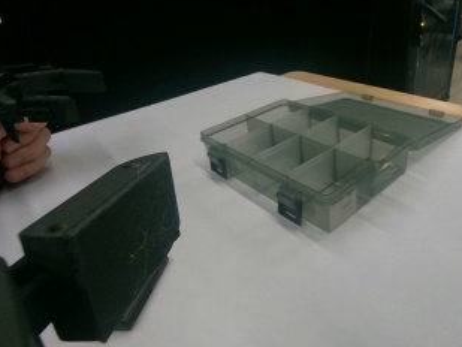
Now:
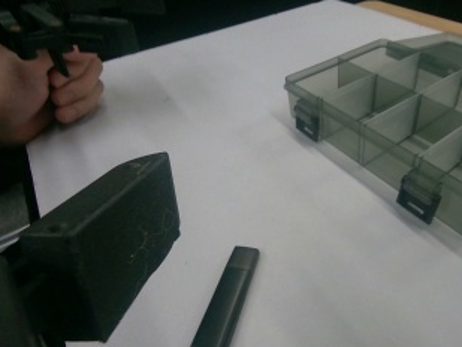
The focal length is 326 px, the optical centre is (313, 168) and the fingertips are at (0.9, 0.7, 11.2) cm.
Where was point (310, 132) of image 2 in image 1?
[221, 171]
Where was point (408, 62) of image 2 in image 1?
[300, 114]
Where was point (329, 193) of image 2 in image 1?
[231, 214]
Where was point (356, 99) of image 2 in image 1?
[258, 144]
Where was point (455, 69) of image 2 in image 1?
[330, 116]
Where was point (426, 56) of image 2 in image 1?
[315, 109]
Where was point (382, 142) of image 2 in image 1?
[262, 170]
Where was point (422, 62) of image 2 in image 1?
[312, 113]
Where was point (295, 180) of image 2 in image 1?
[205, 207]
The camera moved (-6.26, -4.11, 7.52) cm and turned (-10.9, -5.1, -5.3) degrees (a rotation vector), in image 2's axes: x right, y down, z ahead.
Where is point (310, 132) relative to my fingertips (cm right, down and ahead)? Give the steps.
Match in image 1: (221, 171)
Lens distortion: small
Corrected for the turn = (221, 171) rotated by (10.9, 5.1, 5.3) degrees = (253, 102)
Parallax in x = 253 - 310 = -57 px
Pixels from centre = 253 - 313 = -60 px
Depth = (focal length * move right - pixels from centre * move ahead) / parallax = (326 * (-6.26) - (-60) * 7.52) / (-57) = (-2040.76 - (-451.2)) / (-57) = -1589.56 / (-57) = 27.9 cm
Right of the camera = (x - centre x) * depth / focal length = (310 - 313) * 27.9 / 326 = -0.3 cm
Down from the camera = (y - centre y) * depth / focal length = (132 - 168) * 27.9 / 326 = -3.1 cm
From the fingertips = (right, down, depth) - fingertips = (-0.3, -3.1, 27.9) - (0.9, 0.7, 11.2) = (-1.2, -3.8, 16.7) cm
Would closing now pinch that exact spot? no
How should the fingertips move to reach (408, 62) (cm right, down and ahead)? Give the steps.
Match in image 1: (300, 114)
Lens distortion: small
Corrected for the turn = (300, 114) rotated by (10.9, 5.1, 5.3) degrees = (337, 48)
Parallax in x = 337 - 408 = -71 px
Pixels from centre = 337 - 313 = 24 px
Depth = (focal length * move right - pixels from centre * move ahead) / parallax = (326 * (-6.26) - 24 * 7.52) / (-71) = (-2040.76 - 180.48) / (-71) = -2221.24 / (-71) = 31.3 cm
Right of the camera = (x - centre x) * depth / focal length = (408 - 313) * 31.3 / 326 = 9.1 cm
Down from the camera = (y - centre y) * depth / focal length = (62 - 168) * 31.3 / 326 = -10.2 cm
From the fingertips = (right, down, depth) - fingertips = (9.1, -10.2, 31.3) - (0.9, 0.7, 11.2) = (8.2, -10.9, 20.1) cm
Would closing now pinch that exact spot? no
